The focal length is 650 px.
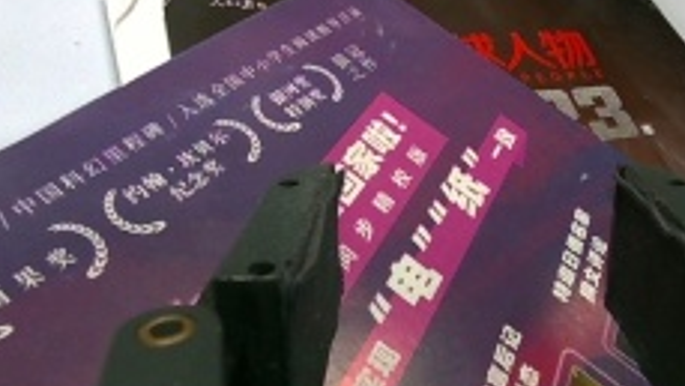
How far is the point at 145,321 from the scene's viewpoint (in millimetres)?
72

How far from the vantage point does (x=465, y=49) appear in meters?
0.206

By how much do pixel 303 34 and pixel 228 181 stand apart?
2.27 inches

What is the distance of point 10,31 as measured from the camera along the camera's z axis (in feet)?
0.592

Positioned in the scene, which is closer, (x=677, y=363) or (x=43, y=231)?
(x=677, y=363)

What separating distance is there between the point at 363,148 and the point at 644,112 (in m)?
0.113

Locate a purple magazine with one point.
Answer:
(186, 249)

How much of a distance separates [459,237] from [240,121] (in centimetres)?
6.1

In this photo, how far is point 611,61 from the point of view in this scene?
23.1cm

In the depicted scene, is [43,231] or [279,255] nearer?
[279,255]

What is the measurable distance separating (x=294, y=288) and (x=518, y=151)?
126 mm

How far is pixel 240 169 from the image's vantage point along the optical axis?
0.507 ft

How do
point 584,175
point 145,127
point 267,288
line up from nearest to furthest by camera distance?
point 267,288
point 145,127
point 584,175

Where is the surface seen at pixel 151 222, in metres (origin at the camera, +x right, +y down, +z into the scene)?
(-0.039, 0.006, 0.140)

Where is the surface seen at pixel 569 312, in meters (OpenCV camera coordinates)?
(0.055, 0.029, 0.153)

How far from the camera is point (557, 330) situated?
0.491 feet

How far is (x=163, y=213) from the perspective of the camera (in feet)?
0.466

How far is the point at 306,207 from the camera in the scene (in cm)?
8.8
